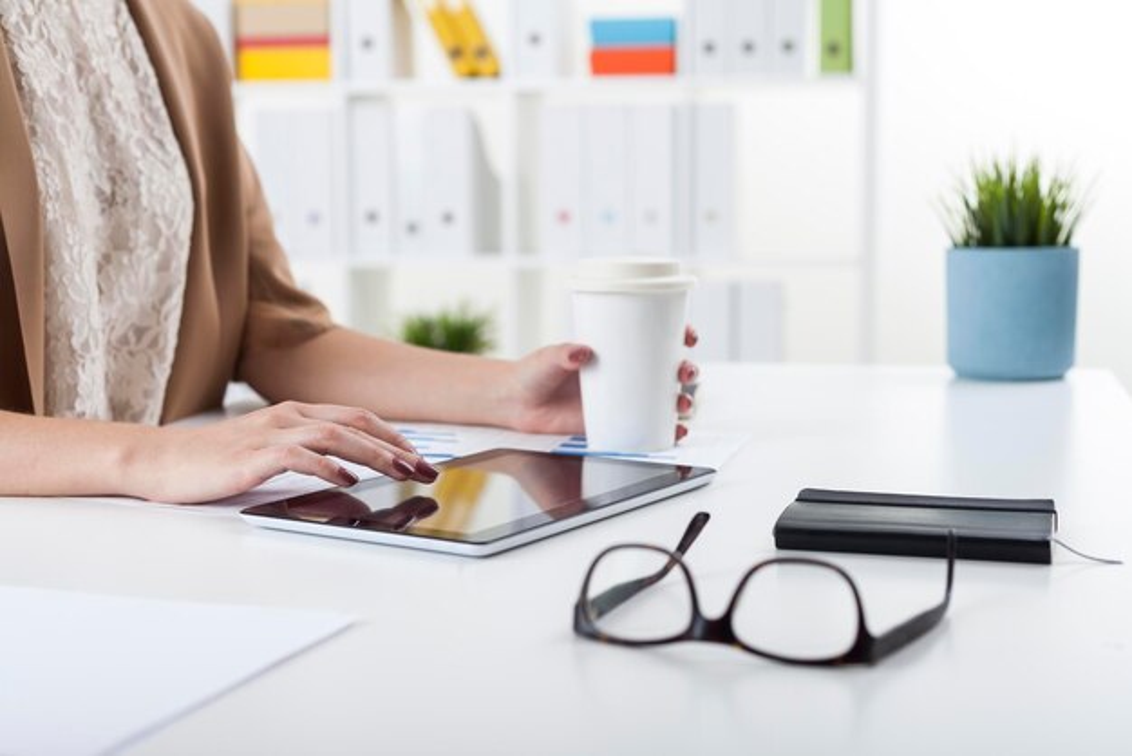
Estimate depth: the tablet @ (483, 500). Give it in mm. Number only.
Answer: 1242
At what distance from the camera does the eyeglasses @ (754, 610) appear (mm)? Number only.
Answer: 1052
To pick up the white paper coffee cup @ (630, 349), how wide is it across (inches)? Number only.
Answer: 2.8
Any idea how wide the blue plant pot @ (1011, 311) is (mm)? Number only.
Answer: 122
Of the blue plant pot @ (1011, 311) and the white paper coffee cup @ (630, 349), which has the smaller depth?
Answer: white paper coffee cup
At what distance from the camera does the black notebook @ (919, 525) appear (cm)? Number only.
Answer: 115.7
